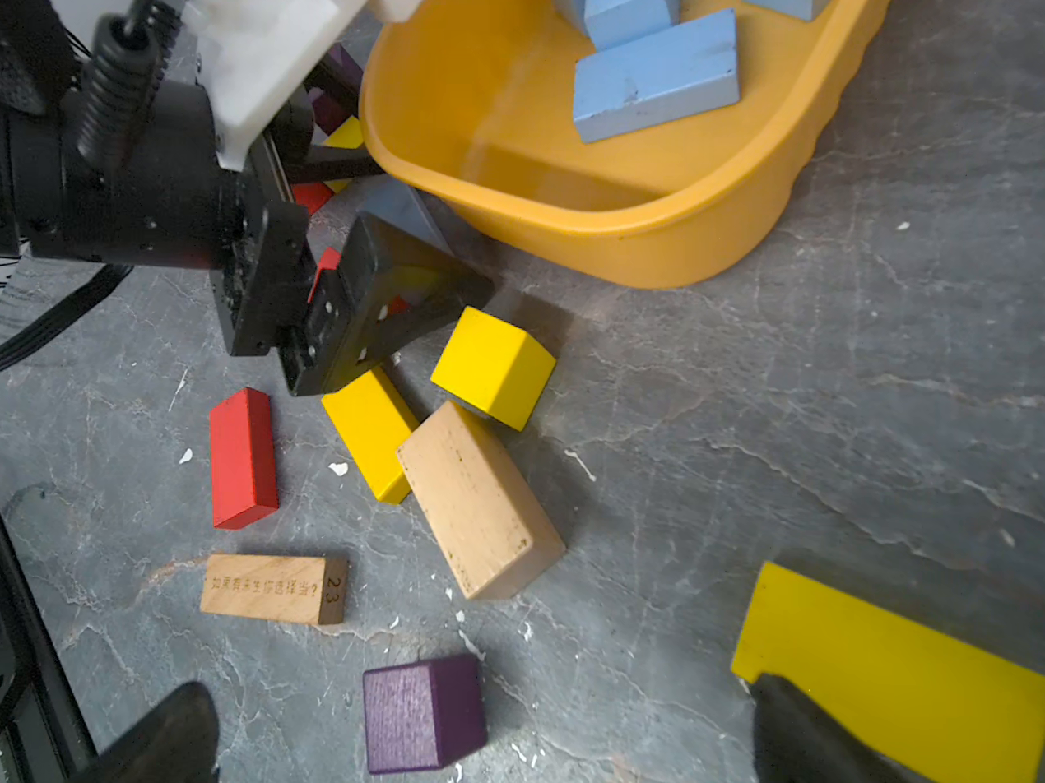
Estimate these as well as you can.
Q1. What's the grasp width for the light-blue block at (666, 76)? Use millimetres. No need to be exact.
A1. 33 millimetres

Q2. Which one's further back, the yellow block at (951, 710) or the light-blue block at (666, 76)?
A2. The light-blue block

